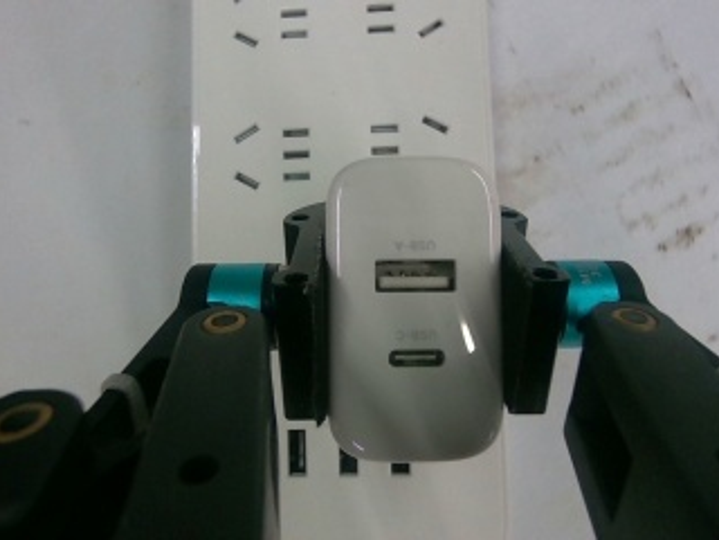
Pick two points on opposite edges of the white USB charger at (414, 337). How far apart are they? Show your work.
Actual span ≈ 5.8 cm
Edges: (412, 158), (416, 459)
Apparent span = √((416 - 412)² + (459 - 158)²) = 301 px
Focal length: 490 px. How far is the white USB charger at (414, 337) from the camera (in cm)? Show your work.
Depth = focal length × actual span / apparent span = 490 × 5.8 / 301 = 9.4 cm
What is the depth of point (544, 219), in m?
0.16
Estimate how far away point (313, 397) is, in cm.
8.9
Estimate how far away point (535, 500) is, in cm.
15.7
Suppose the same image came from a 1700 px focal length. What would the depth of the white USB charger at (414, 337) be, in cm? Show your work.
Depth = focal length × actual span / apparent span = 1700 × 5.8 / 301 = 32.8 cm
